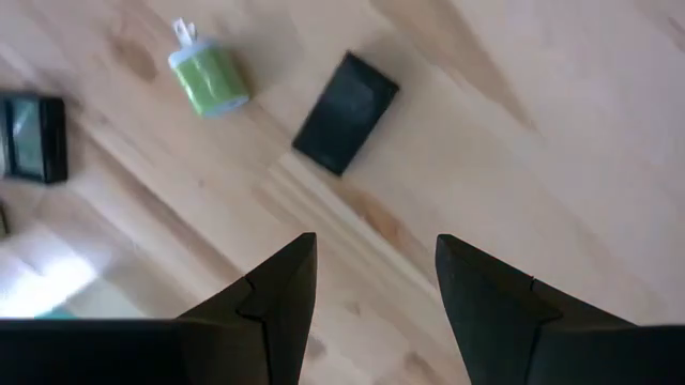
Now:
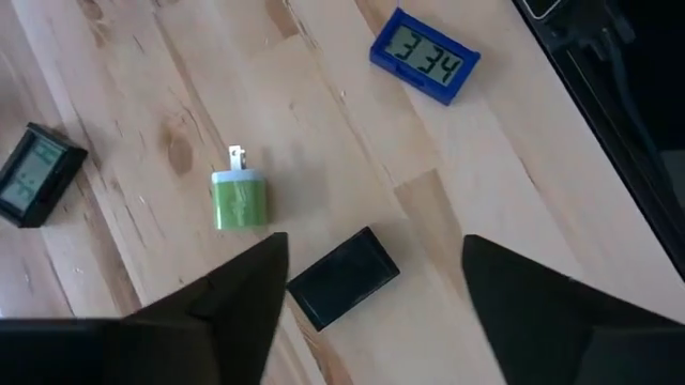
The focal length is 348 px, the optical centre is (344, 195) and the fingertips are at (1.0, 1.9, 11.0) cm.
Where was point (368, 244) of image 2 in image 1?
[354, 71]
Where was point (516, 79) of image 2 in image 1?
out of view
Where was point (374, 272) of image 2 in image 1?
[372, 97]
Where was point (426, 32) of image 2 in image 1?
out of view
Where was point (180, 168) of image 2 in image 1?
[148, 74]
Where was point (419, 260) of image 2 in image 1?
[421, 67]
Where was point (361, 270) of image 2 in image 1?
[358, 101]
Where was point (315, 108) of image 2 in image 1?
out of view
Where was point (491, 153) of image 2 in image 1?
out of view
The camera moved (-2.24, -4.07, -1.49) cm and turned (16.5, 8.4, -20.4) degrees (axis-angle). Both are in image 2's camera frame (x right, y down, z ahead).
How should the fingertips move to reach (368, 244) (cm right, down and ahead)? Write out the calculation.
In image 1: (354, 71)
Lens distortion: small
Corrected for the turn = (354, 71) rotated by (-16.5, -8.4, 20.4) degrees = (328, 176)
Parallax in y = 176 - 244 = -68 px
Pixels from centre = 176 - 195 = -19 px
Depth = (focal length * move down - pixels from centre * move ahead) / parallax = (348 * (-4.07) - (-19) * (-1.49)) / (-68) = (-1416.36 - 28.31) / (-68) = -1444.67 / (-68) = 21.2 cm
Right of the camera = (x - centre x) * depth / focal length = (368 - 344) * 21.2 / 348 = 1.5 cm
Down from the camera = (y - centre y) * depth / focal length = (244 - 195) * 21.2 / 348 = 3.0 cm
From the fingertips = (right, down, depth) - fingertips = (1.5, 3.0, 21.2) - (1.0, 1.9, 11.0) = (0.5, 1.1, 10.2) cm
Would the fingertips close on that exact spot? no
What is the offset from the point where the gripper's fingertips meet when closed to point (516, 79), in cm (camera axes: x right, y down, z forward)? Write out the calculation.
In image 1: out of view, so can't triangulate
Depth by eye ~ 23.0 cm
Right of the camera ~ 11.5 cm
Down from the camera ~ -7.8 cm
From the fingertips = (right, down, depth) - fingertips = (11.5, -7.8, 23.0) - (1.0, 1.9, 11.0) = (10.5, -9.7, 12.0) cm
Would the fingertips close on that exact spot? no
